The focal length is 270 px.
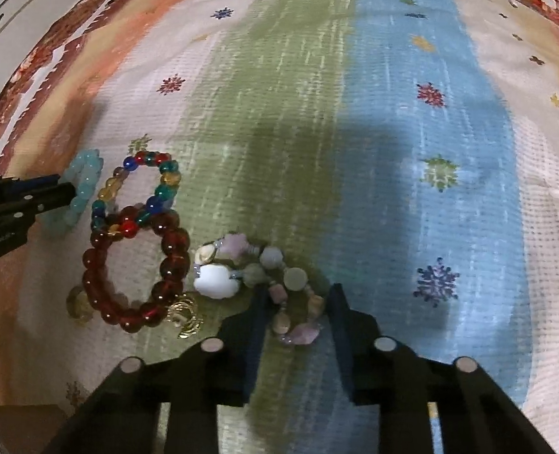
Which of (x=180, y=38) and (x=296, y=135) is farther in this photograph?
(x=180, y=38)

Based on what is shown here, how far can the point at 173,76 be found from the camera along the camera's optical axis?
18.6 centimetres

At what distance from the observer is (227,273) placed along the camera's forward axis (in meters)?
0.12

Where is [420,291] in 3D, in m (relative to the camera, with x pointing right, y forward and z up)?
(0.064, 0.110, -0.029)

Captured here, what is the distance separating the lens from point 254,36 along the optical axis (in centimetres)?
18.9

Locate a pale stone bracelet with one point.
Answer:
[278, 293]

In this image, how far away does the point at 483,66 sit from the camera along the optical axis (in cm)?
14.8

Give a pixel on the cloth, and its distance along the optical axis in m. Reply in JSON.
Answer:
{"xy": [388, 118], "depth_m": 0.142}

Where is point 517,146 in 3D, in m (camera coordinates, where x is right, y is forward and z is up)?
(0.154, 0.121, 0.054)

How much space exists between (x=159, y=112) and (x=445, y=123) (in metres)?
0.19

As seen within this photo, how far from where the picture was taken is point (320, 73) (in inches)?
6.39

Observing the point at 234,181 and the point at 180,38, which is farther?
the point at 180,38

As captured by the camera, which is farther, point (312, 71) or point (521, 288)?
point (312, 71)

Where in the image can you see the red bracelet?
[136,269]

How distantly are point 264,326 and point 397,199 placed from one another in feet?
0.28

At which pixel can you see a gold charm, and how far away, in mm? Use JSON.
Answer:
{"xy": [186, 316], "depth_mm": 123}

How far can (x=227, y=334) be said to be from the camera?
0.09 metres

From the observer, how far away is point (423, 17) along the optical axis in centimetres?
17.7

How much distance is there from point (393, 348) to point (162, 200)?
0.421 feet

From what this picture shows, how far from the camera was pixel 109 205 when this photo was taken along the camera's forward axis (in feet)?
0.49

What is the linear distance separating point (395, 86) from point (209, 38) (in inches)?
6.61
